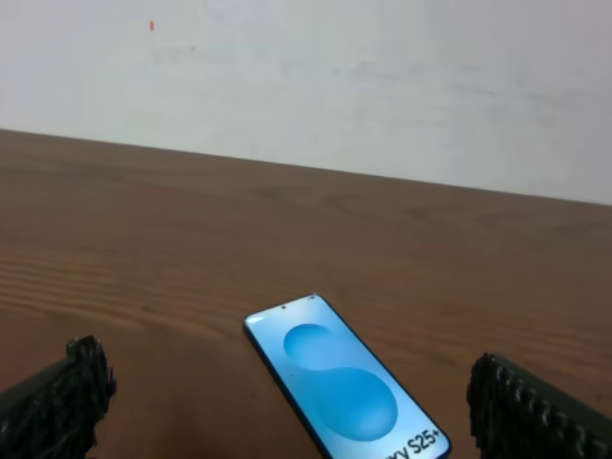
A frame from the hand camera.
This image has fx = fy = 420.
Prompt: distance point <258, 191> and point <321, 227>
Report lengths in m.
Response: About 0.108 m apart.

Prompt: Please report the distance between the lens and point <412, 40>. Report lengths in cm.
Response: Maybe 53.5 cm.

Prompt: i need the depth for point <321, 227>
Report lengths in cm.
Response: Looks like 48.1 cm.

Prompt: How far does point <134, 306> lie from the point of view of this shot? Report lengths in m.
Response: The camera is 0.333 m from point <134, 306>.

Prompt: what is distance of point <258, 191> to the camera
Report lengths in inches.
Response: I'd estimate 21.1 in.

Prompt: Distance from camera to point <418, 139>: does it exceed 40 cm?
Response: Yes.

